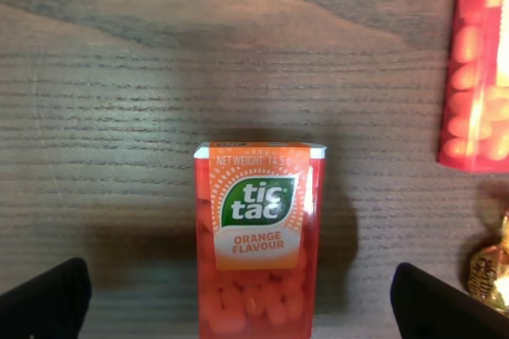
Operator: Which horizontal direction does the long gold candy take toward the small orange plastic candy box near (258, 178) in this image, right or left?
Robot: left
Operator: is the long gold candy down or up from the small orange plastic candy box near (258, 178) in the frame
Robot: down
